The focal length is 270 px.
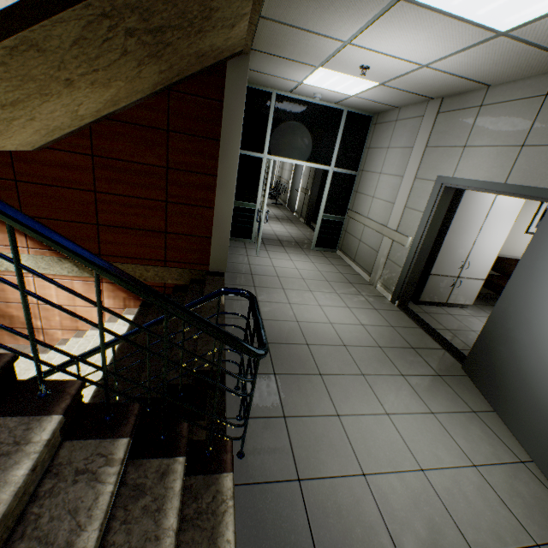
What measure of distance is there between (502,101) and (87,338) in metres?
6.75

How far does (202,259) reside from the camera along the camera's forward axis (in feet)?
15.7

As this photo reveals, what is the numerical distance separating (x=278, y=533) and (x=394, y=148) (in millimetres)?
5882

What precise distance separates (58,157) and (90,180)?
0.45 m

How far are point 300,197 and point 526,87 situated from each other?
27.0 ft

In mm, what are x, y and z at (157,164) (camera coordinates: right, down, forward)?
(-1736, -1622, 4070)

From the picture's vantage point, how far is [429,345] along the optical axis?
150 inches

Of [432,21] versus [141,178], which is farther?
[141,178]

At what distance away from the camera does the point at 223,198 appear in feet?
14.4

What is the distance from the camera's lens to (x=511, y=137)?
3.17 metres

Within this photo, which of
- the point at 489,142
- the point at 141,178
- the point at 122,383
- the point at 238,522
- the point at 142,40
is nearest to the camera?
the point at 238,522

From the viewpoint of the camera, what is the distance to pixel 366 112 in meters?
6.06

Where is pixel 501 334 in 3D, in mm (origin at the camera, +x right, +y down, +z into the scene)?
(2413, 641, 2908)

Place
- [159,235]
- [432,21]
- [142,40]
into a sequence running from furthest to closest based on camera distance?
[159,235] > [432,21] > [142,40]

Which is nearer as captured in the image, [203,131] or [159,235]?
[203,131]

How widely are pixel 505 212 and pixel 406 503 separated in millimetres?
4698

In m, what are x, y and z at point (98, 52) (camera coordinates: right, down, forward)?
(-1.32, -1.66, 2.05)

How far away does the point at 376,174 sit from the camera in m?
5.84

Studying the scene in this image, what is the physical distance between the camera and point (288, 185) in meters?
13.3

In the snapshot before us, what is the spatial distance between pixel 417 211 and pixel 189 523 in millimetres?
4807

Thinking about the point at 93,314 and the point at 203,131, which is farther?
the point at 93,314

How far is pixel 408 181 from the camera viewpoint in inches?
188

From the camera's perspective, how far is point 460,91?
12.5ft
